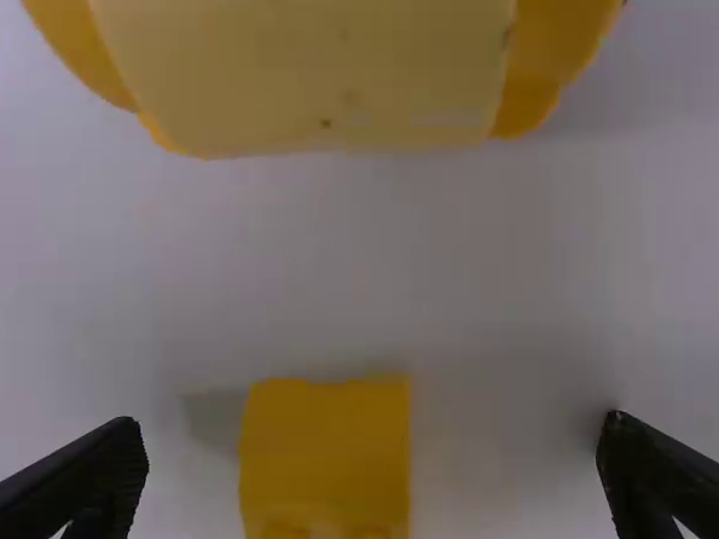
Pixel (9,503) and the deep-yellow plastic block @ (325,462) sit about 2 inches from each other.
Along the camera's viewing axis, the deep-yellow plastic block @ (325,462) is 3 inches out.
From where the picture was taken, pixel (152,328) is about 4 inches away.
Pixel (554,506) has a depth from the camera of 4 inches.
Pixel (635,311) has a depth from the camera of 3 inches.
